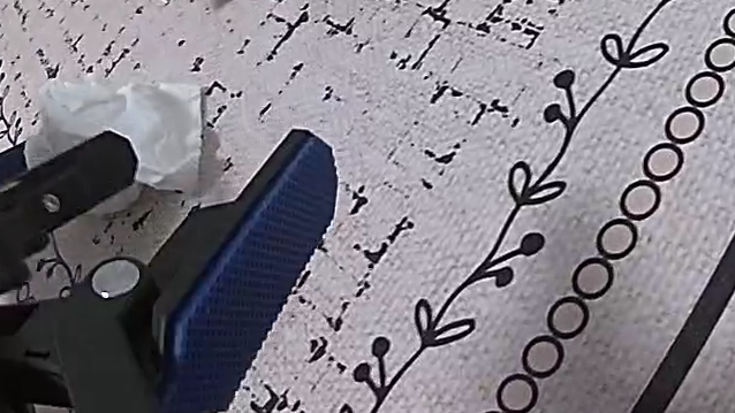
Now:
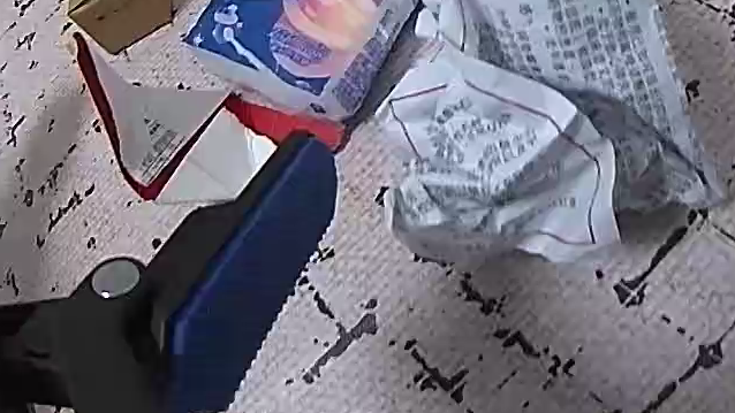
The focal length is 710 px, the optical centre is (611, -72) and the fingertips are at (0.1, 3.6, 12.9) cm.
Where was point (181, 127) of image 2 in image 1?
out of view
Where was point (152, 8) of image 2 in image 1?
out of view
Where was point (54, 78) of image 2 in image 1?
[104, 4]
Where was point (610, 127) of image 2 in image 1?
out of view
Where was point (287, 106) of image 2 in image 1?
out of view
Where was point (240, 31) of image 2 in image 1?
out of view
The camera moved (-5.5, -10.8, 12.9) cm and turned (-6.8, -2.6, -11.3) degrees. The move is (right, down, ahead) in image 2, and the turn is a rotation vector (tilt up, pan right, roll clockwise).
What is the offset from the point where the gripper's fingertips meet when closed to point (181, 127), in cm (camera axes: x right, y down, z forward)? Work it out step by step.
Match in image 1: out of view, so can't triangulate
Estimated depth ≈ 16.1 cm
Right of the camera ≈ -11.7 cm
Down from the camera ≈ 5.4 cm
From the fingertips = (right, down, depth) - fingertips = (-11.7, 5.4, 16.1) - (0.1, 3.6, 12.9) = (-11.8, 1.8, 3.2) cm
Would closing now pinch that exact spot? no
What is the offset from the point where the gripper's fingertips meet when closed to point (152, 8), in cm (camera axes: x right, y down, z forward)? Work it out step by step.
Match in image 1: out of view, so can't triangulate
Estimated depth ≈ 20.3 cm
Right of the camera ≈ -15.6 cm
Down from the camera ≈ 2.7 cm
From the fingertips = (right, down, depth) - fingertips = (-15.6, 2.7, 20.3) - (0.1, 3.6, 12.9) = (-15.7, -0.9, 7.4) cm
Would closing now pinch that exact spot? no
